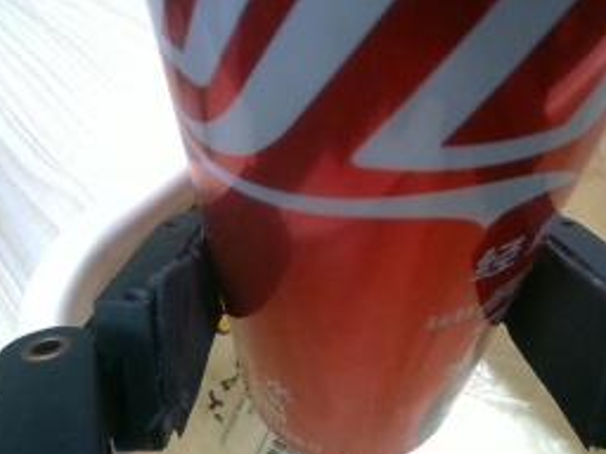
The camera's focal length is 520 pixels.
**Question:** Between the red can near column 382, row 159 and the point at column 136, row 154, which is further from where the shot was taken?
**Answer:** the point at column 136, row 154

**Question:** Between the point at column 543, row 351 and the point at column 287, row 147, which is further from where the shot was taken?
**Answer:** the point at column 543, row 351

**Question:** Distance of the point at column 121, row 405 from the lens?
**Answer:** approximately 7.2 centimetres

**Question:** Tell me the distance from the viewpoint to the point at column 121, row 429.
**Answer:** approximately 7.3 centimetres

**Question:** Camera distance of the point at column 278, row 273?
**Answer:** approximately 7.1 centimetres

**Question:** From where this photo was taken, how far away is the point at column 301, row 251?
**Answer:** approximately 6.6 centimetres

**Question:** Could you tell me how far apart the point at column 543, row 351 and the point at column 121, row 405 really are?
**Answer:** approximately 6.7 centimetres

